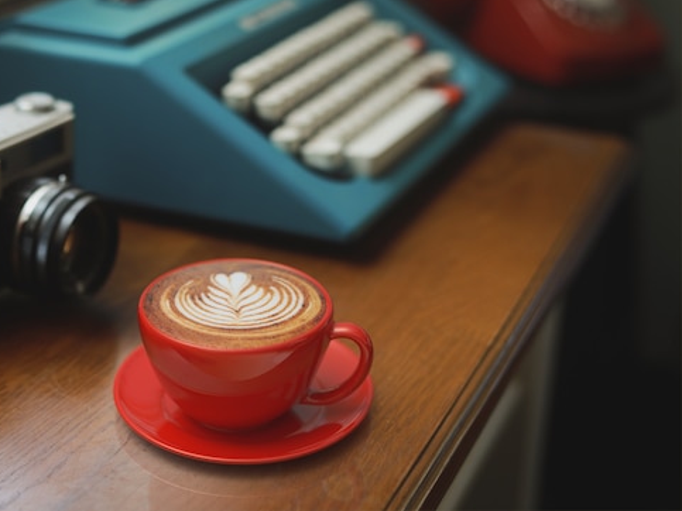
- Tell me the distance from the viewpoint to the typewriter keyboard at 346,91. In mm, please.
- About 1191 millimeters
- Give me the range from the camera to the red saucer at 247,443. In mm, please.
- About 885 millimeters
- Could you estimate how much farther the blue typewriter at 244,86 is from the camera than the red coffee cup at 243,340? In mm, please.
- About 274 millimeters
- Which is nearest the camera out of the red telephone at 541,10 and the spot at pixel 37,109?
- The spot at pixel 37,109
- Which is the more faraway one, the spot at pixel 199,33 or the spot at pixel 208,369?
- The spot at pixel 199,33
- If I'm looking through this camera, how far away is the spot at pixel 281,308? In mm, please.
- About 886 millimeters
